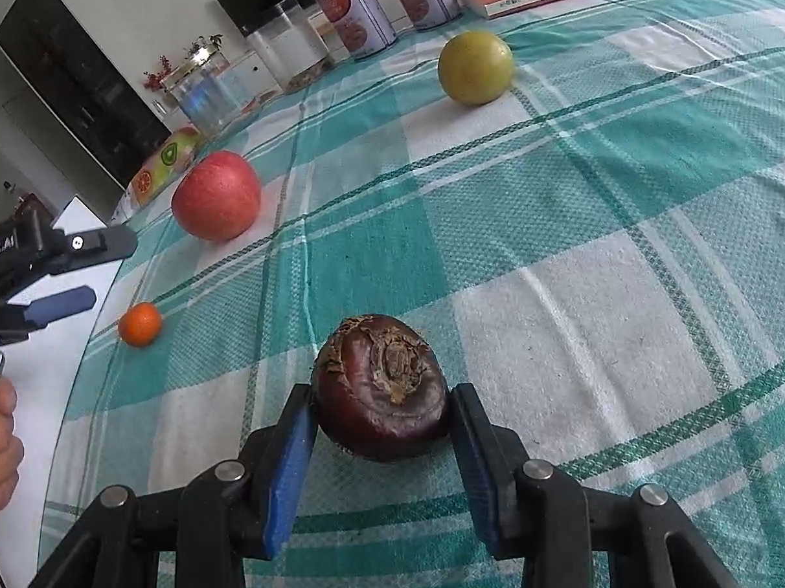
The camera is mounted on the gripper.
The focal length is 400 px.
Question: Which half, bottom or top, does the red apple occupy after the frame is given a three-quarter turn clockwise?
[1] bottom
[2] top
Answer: [1] bottom

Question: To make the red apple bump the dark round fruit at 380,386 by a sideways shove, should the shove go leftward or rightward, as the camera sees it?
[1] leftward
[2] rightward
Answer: [2] rightward

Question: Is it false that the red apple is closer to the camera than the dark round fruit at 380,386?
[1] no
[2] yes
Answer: [2] yes

